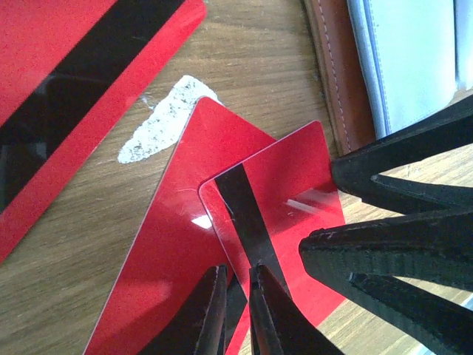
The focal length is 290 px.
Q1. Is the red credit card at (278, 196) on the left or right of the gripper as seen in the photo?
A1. right

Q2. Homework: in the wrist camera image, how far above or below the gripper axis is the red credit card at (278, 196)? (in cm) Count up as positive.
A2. +2.2

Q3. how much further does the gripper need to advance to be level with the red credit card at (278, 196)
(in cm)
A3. 2.1

